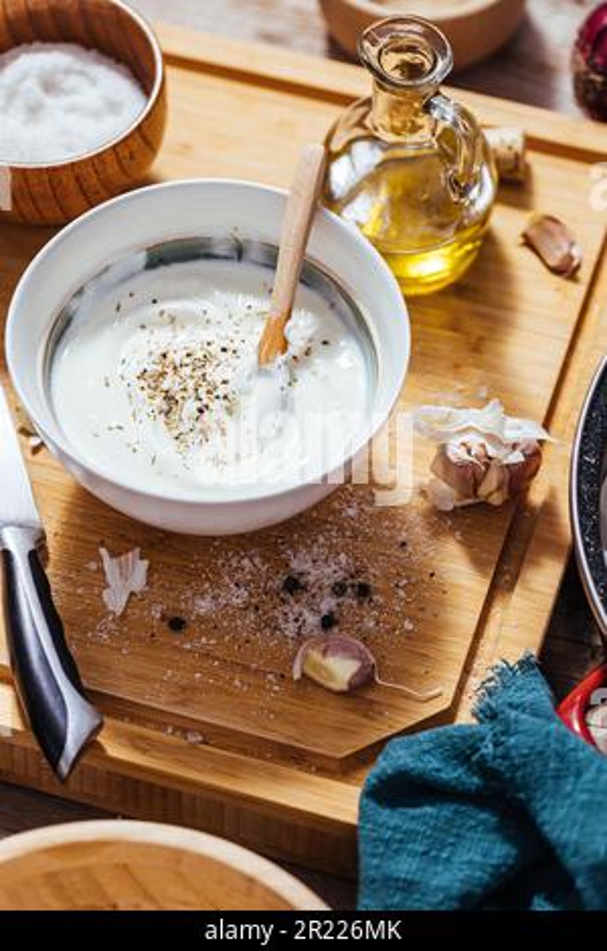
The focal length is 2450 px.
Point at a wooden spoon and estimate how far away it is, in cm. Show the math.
Position in the image: (292, 251)
Edge pixels: (266, 365), (314, 146)
Size in the image = √((314 - 266)² + (365 - 146)²) = 224 px
Real size ≈ 9.0 cm
Depth = focal length × real size / size in the image = 2450 × 9.0 / 224 = 98.4 cm
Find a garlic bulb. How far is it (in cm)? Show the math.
Position in the image: (480, 454)
Edge pixels: (415, 427), (541, 460)
Size in the image = √((541 - 415)² + (460 - 427)²) = 130 px
Real size ≈ 5.2 cm
Depth = focal length × real size / size in the image = 2450 × 5.2 / 130 = 98.0 cm
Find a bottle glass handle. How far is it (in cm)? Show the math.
Position in the image: (458, 144)
Edge pixels: (442, 94), (468, 197)
Size in the image = √((468 - 442)² + (197 - 94)²) = 106 px
Real size ≈ 4.5 cm
Depth = focal length × real size / size in the image = 2450 × 4.5 / 106 = 104.0 cm
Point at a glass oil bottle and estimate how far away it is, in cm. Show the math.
Position in the image: (411, 160)
Edge pixels: (393, 17), (431, 292)
Size in the image = √((431 - 393)² + (292 - 17)²) = 278 px
Real size ≈ 11.7 cm
Depth = focal length × real size / size in the image = 2450 × 11.7 / 278 = 103.1 cm
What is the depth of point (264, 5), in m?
1.26
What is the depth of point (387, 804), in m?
0.91
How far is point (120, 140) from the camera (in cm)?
102.7
